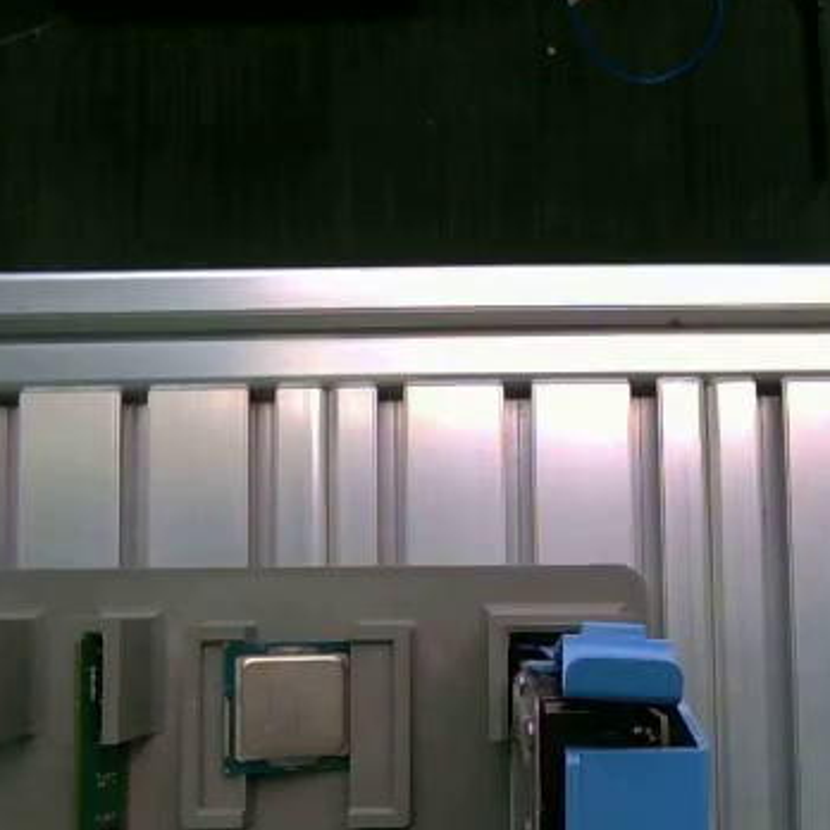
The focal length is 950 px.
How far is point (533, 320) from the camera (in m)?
0.293
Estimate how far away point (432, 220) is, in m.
1.103
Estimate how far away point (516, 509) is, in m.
0.290
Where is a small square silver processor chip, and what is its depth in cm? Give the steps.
Pixel: (289, 692)
Opposite edges: (234, 707), (347, 707)
Apparent size = 347 - 234 = 113 px
Actual size ~ 3.1 cm
Distance = focal length * actual size / apparent size = 950 * 3.1 / 113 = 26.1 cm
